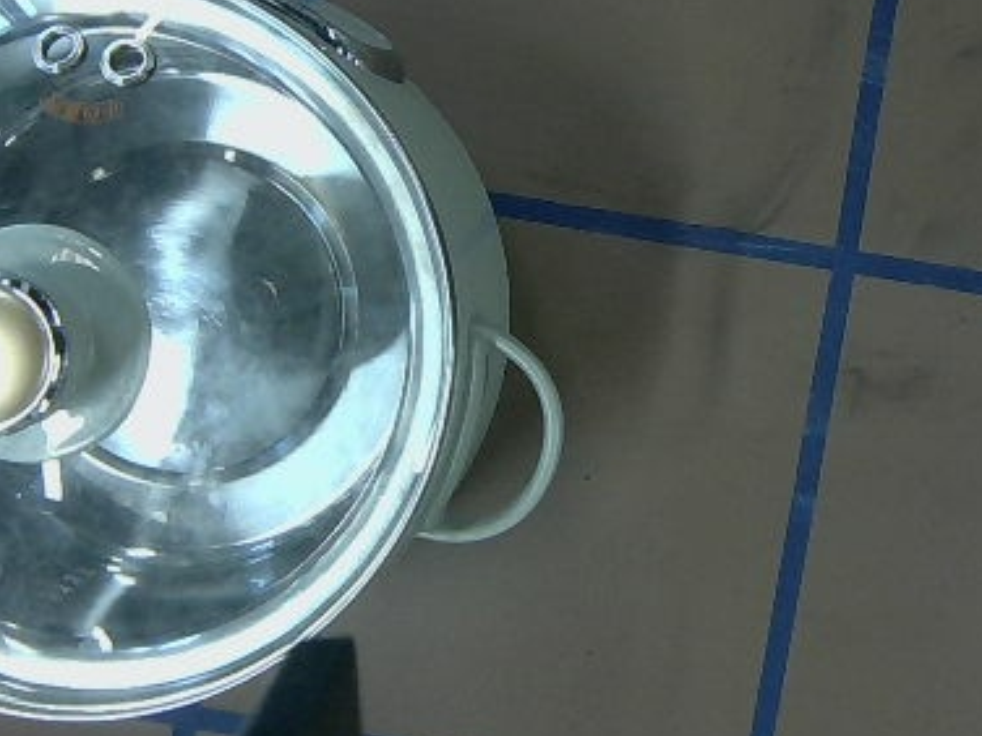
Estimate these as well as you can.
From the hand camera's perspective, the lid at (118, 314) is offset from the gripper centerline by 10 mm up.
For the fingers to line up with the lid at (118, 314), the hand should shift 160 mm to the left.
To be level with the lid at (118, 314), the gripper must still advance 192 mm.
